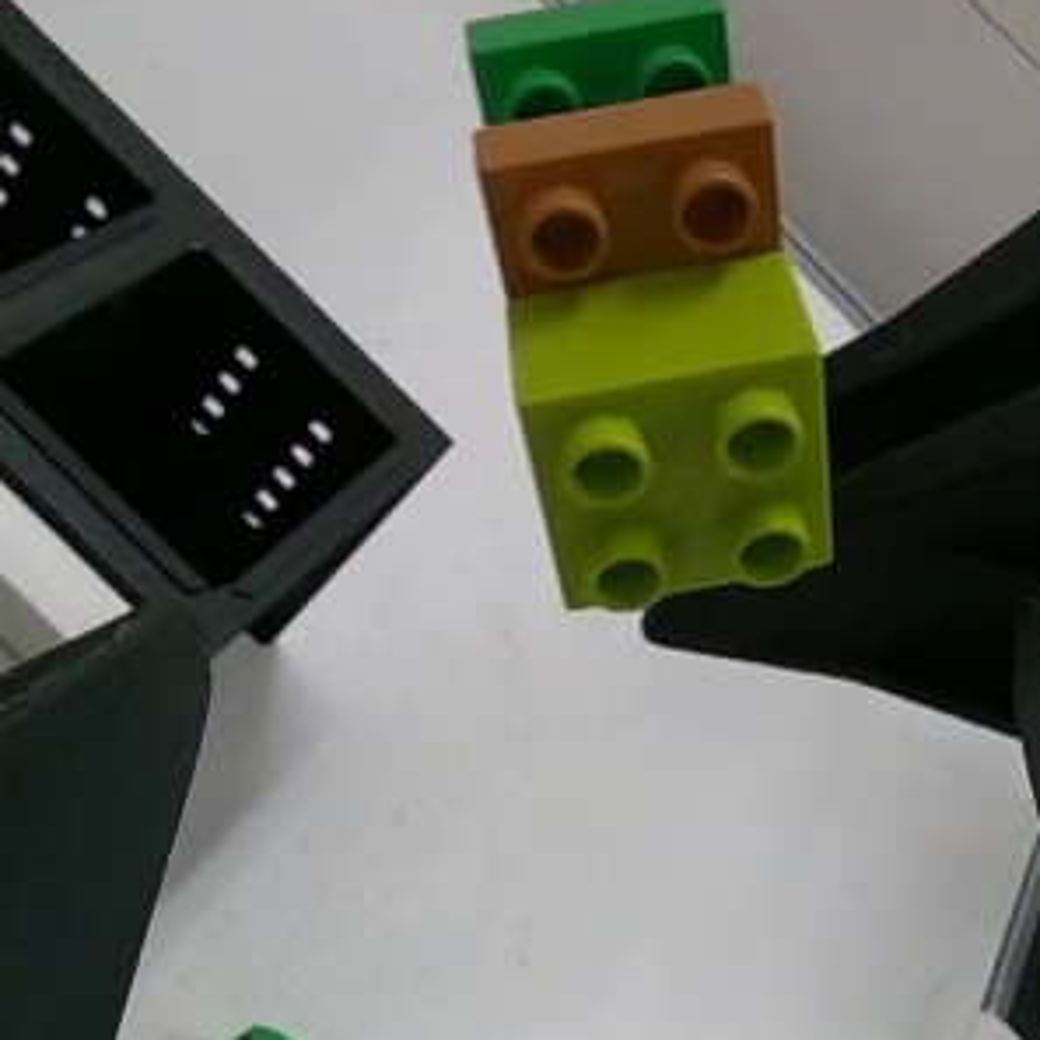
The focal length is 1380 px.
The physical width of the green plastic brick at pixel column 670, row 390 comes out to 3.0 cm.
